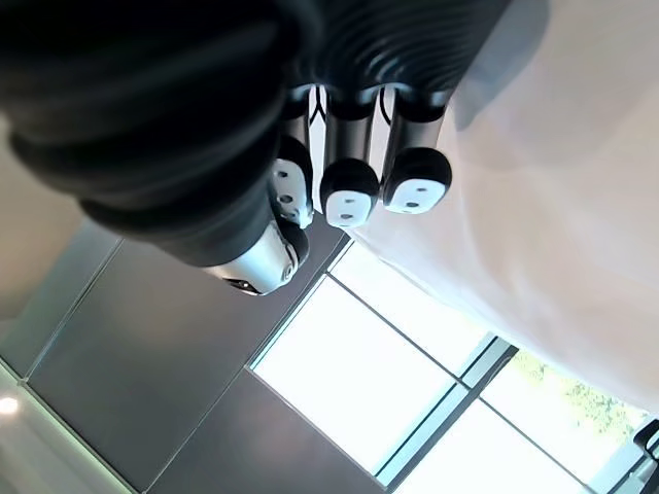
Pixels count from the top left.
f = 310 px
Question: What's the distance between the white duvet at pixel (556, 206) and point (552, 101)?
Answer: 4.9 cm.

Question: What's the distance between point (590, 273) and point (543, 253)?
Answer: 2.3 cm.

Question: What's the distance between point (596, 58) and point (556, 174)?
Answer: 4.8 cm.

Question: What's the distance between point (548, 22) and point (534, 310)?
Answer: 15.5 cm.

Question: Is it more than 20 cm from the camera to point (548, 22)? Answer yes or no.
Answer: No.

Question: Out of the white duvet at pixel (556, 206) and point (552, 101), which one is the farther away?
Answer: The white duvet at pixel (556, 206).

Question: Please report the distance between the lens and point (534, 310).
Answer: 19.5 cm.

Question: If I'm looking through this camera, how far away is point (543, 253)?
Answer: 16.8 cm.

